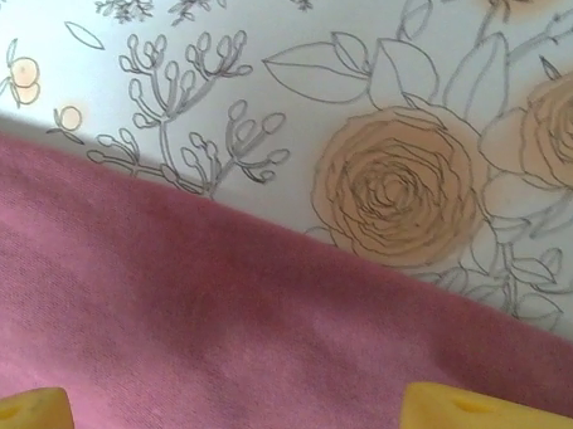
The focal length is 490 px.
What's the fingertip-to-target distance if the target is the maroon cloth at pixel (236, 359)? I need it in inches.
approx. 1.3 inches
